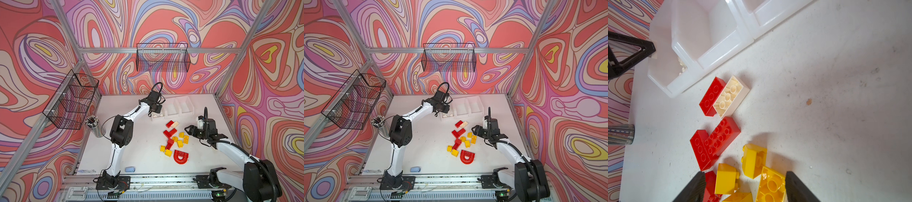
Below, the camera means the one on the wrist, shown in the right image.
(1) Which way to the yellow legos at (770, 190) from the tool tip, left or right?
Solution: right
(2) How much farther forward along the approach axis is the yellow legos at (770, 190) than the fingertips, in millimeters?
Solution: 26
